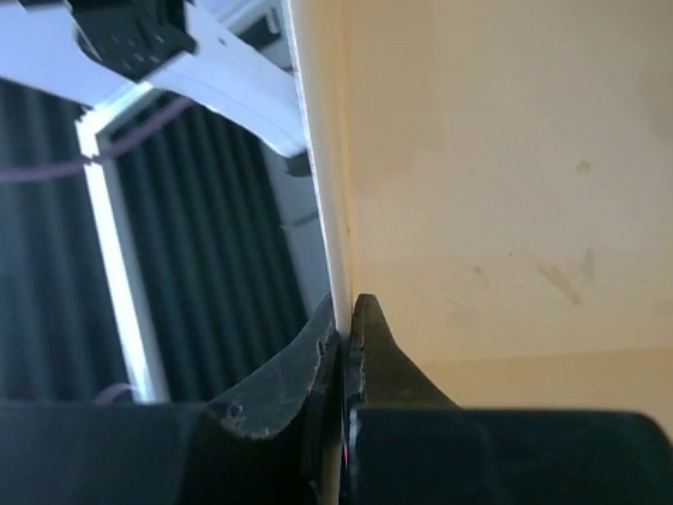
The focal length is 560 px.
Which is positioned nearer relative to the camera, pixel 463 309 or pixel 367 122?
pixel 367 122

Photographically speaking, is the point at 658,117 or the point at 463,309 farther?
the point at 463,309

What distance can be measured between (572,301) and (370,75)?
11.0cm

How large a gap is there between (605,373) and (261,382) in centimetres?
16.5

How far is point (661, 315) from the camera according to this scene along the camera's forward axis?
199 mm

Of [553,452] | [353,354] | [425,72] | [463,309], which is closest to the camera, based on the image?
[553,452]

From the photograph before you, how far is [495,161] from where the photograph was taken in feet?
0.546

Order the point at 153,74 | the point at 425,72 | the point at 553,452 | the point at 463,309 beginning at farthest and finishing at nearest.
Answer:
the point at 153,74 → the point at 463,309 → the point at 425,72 → the point at 553,452

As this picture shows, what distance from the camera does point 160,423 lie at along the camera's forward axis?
0.034 meters

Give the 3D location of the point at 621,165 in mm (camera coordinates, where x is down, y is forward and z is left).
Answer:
(-27, 165, -88)

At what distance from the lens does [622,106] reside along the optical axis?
0.154 metres

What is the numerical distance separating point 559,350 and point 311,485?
173 mm

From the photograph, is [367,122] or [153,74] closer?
[367,122]

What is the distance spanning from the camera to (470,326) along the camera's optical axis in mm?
204

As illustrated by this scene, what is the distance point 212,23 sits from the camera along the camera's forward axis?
17.42 inches

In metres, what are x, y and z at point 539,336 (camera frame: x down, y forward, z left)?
(0.032, 0.207, -0.077)

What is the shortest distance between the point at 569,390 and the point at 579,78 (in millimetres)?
112

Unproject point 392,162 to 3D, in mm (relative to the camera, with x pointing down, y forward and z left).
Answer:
(-28, 169, -17)

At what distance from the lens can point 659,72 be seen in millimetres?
148

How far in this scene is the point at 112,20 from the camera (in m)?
0.365

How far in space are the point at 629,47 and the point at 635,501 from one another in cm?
14.9

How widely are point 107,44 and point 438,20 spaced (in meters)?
0.310

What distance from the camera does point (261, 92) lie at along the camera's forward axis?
0.493 m
